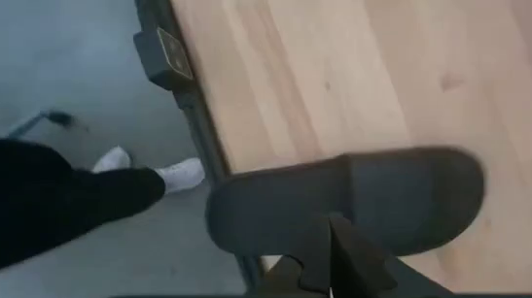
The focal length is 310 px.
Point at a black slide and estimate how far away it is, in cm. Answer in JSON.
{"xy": [407, 192], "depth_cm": 27.3}
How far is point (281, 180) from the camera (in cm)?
31.1
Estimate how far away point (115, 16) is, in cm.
122.9
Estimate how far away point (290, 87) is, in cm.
34.0
